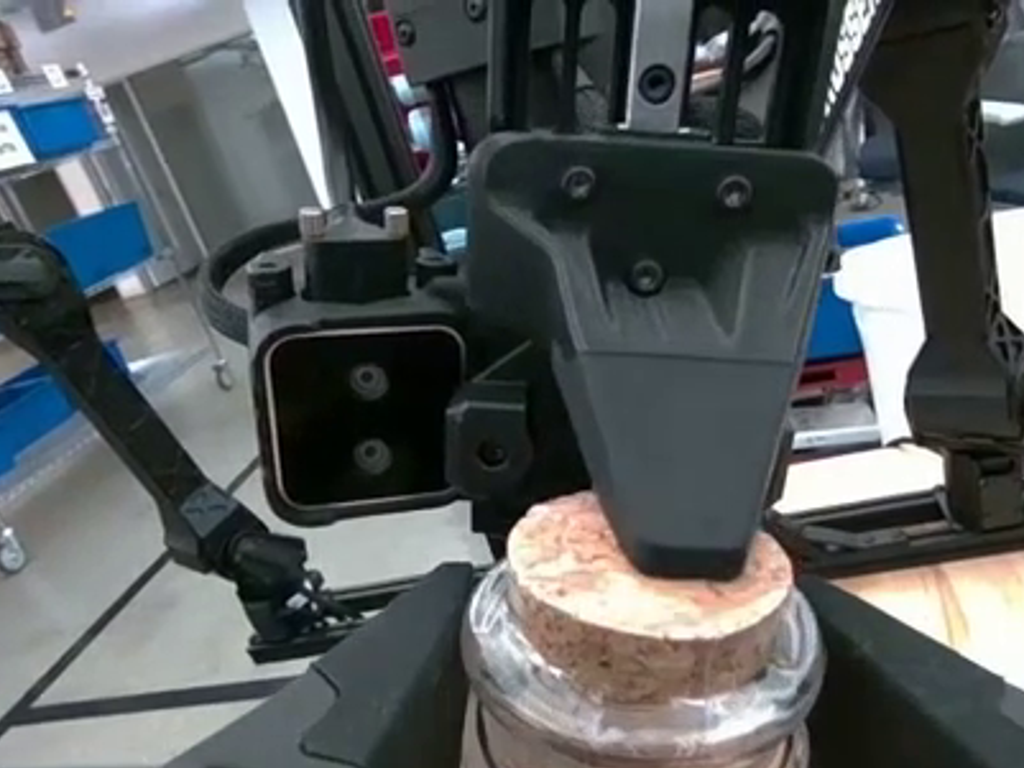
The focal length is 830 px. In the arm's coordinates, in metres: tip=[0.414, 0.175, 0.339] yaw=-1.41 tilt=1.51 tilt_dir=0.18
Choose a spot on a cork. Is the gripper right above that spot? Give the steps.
Cork: pixel (588, 600)
Spot straight below the gripper: (635, 604)
Gap right in the picture ≈ -0.002 m
Gap up in the picture ≈ -0.023 m
Picture right, in the arm's axes = (cos(yaw), sin(yaw)) = (cos(-1.41), sin(-1.41)) = (0.160, -0.987)
Picture up, in the arm's axes = (-sin(yaw), cos(yaw)) = (0.987, 0.160)
Move = gap right * picture right + gap up * picture up = -0.002 * (0.160, -0.987) + (-0.023) * (0.987, 0.160) = (-0.023, -0.002) m
Goal = tip + move = (0.414, 0.175) + (-0.023, -0.002) = (0.391, 0.173) m
Length of the move = sqrt((-0.023)^2 + (-0.002)^2) = 0.023 m
Lined up (within 0.02 m)? 0.023 >= 0.02, so no
